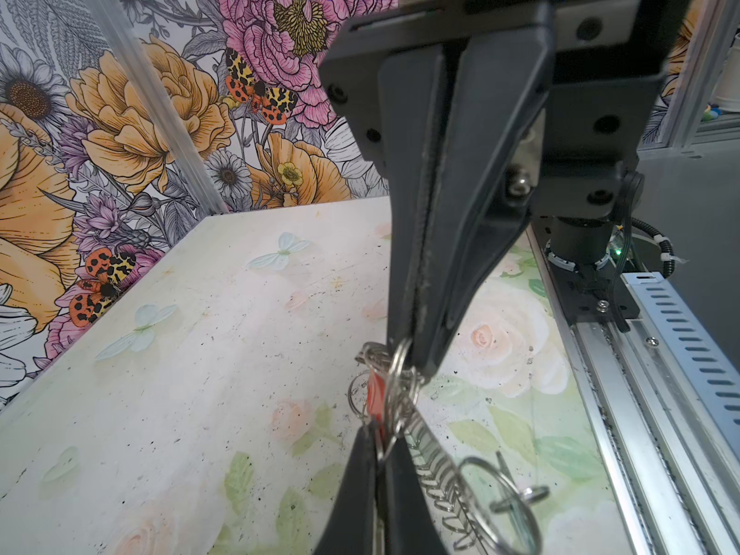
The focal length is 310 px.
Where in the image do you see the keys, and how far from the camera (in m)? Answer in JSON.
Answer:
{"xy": [376, 403], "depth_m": 0.089}

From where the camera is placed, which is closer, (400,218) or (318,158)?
(400,218)

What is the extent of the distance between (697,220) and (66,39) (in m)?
1.033

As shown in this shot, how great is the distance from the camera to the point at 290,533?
26.1 cm

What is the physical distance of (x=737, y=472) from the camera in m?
0.221

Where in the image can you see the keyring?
(430, 473)

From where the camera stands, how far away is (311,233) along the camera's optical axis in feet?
1.991

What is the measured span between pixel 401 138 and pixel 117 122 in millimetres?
793

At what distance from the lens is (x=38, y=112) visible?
51.4cm

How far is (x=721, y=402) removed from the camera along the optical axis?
252 mm

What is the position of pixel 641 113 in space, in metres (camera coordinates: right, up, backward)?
(0.077, 0.044, -0.084)

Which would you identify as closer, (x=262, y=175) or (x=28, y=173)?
(x=28, y=173)

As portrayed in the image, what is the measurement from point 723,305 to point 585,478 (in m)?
0.242

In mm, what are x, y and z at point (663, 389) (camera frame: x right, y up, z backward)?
(260, -93, -270)

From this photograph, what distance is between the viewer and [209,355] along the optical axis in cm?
42.9

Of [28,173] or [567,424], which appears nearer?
[567,424]

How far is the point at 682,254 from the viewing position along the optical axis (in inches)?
14.54

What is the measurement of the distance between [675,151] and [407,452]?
74.0cm

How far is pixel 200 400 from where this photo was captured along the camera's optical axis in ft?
1.245
